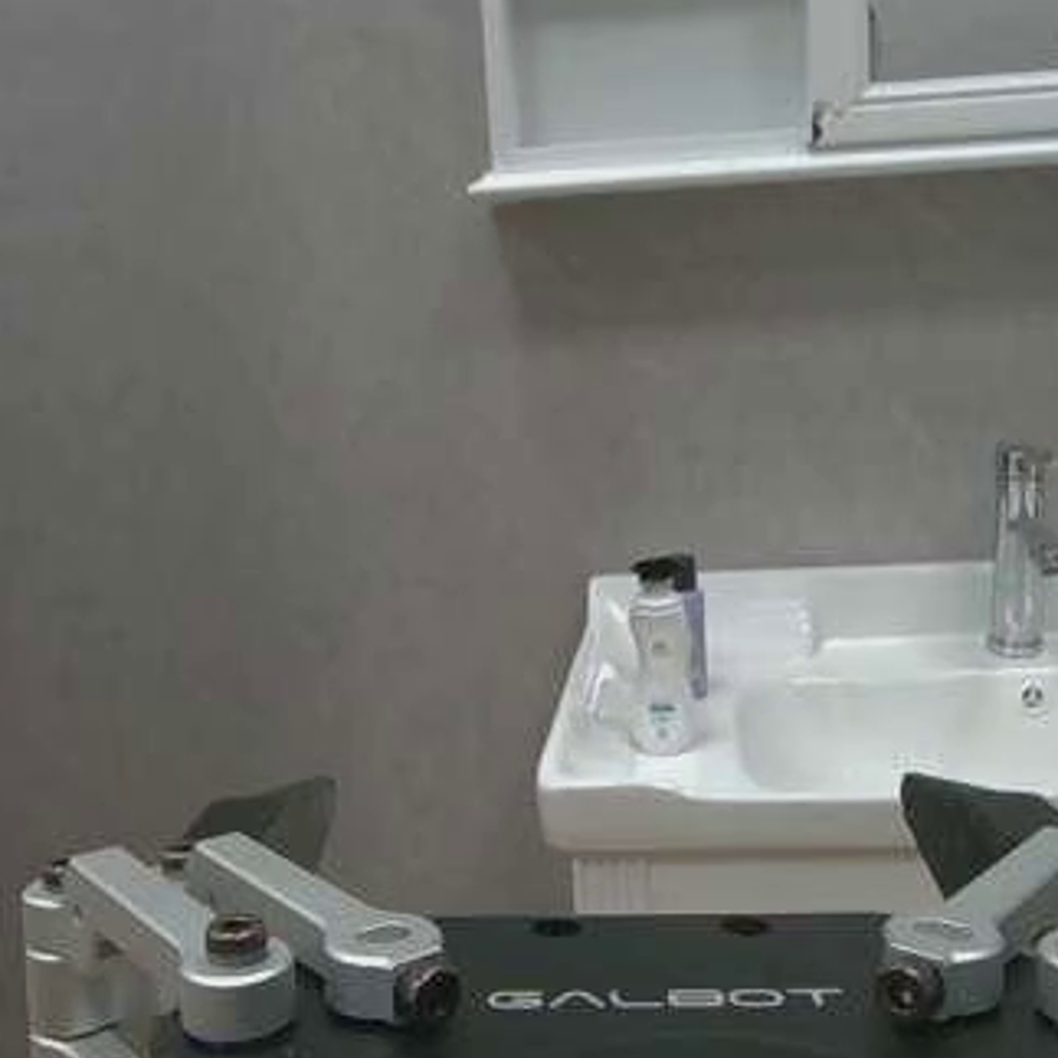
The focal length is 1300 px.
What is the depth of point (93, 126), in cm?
118.2
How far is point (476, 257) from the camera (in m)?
1.176
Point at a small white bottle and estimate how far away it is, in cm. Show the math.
Position in the image: (663, 722)
Opposite edges: (661, 561), (661, 755)
Apparent span = 755 - 561 = 194 px
True span ≈ 14.1 cm
Depth = focal length × true span / apparent span = 1300 × 14.1 / 194 = 94.5 cm
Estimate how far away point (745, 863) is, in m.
0.802
